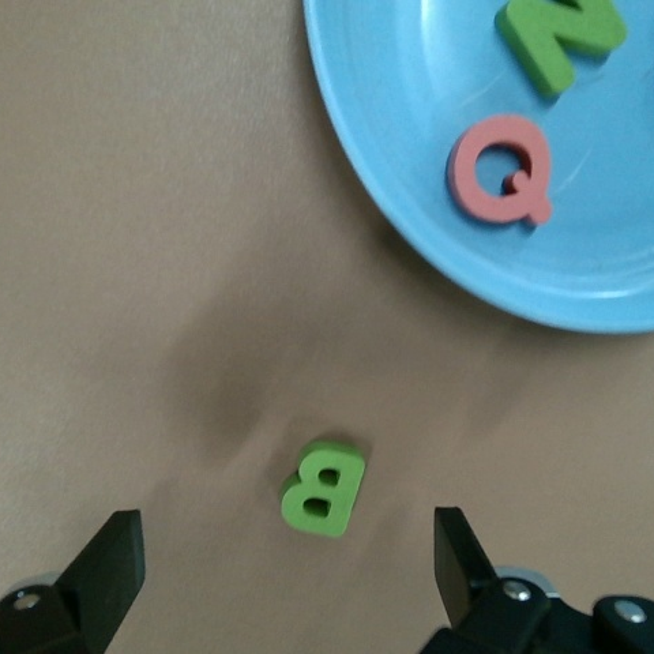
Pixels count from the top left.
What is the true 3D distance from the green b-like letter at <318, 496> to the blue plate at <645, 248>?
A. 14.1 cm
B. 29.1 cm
A.
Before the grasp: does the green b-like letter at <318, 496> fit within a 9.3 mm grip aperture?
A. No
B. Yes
A.
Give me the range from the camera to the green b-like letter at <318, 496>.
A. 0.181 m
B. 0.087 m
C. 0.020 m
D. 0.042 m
A.
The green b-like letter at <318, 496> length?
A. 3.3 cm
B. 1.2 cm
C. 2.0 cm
A.
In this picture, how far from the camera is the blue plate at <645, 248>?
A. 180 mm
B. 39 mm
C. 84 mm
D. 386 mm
A.
